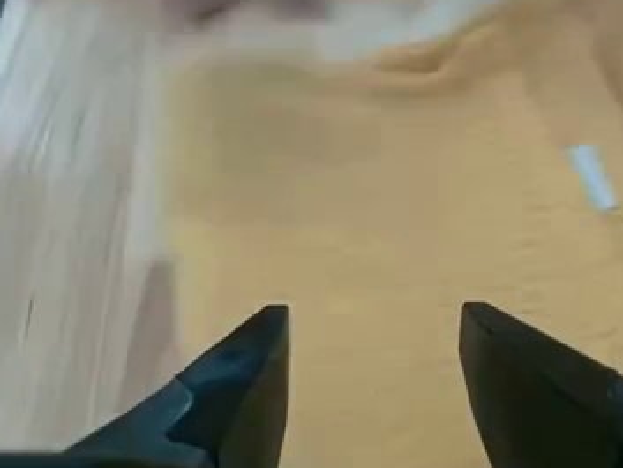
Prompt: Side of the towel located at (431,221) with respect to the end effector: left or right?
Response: Right

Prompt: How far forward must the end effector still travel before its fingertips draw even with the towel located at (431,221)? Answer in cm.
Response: 11.3 centimetres

